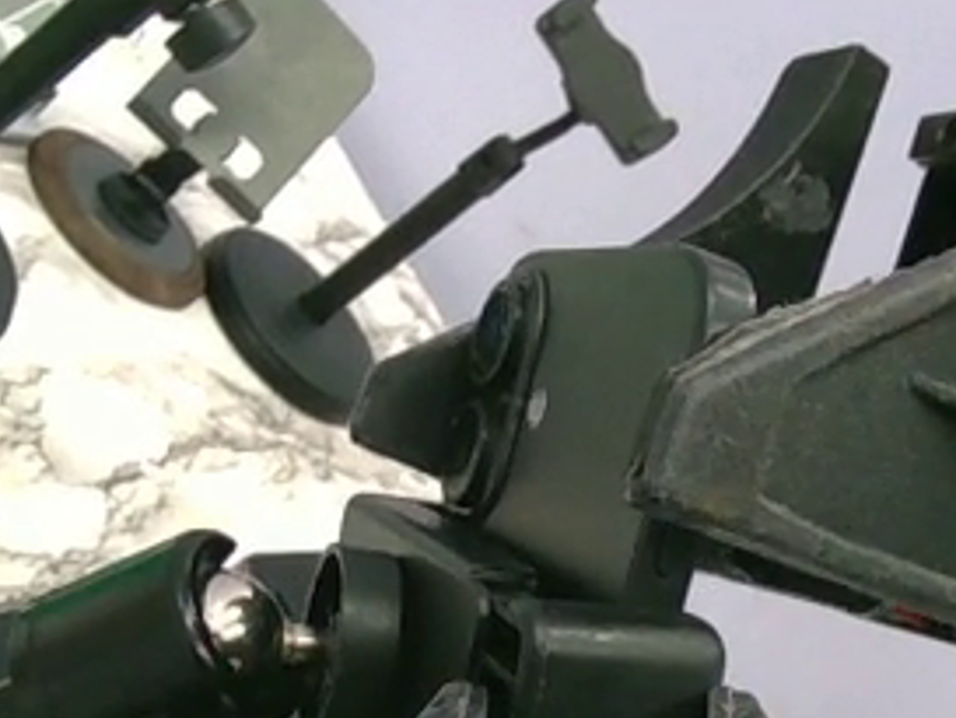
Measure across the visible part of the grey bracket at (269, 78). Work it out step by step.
Actual size ≈ 8.7 cm
Edge pixels: (197, 156), (330, 13)
Size in pixels = √((330 − 197)² + (156 − 13)²) = 195 px
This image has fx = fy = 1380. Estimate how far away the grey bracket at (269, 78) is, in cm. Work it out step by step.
Depth = focal length × actual size ÷ size in pixels = 1380 × 8.7 ÷ 195 = 61.6 cm
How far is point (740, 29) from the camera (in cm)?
86.9
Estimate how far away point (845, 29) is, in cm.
84.8
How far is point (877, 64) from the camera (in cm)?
25.2
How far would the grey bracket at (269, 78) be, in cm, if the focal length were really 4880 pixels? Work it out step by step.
Depth = focal length × actual size ÷ size in pixels = 4880 × 8.7 ÷ 195 = 217.7 cm
